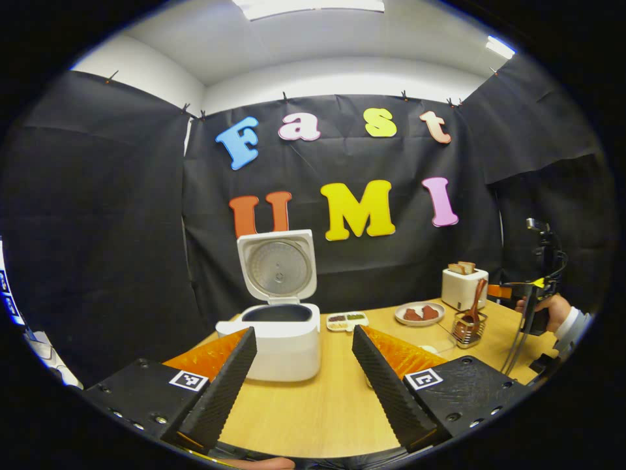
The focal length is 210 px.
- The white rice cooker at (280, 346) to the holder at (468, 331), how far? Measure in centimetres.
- Around 45.6cm
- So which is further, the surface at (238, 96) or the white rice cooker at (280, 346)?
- The surface at (238, 96)
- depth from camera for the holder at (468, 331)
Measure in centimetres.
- Around 35.8cm
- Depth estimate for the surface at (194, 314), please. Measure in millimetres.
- Around 853mm
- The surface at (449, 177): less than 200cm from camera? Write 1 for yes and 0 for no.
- 1
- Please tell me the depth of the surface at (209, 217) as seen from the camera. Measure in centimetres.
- Around 92.9cm
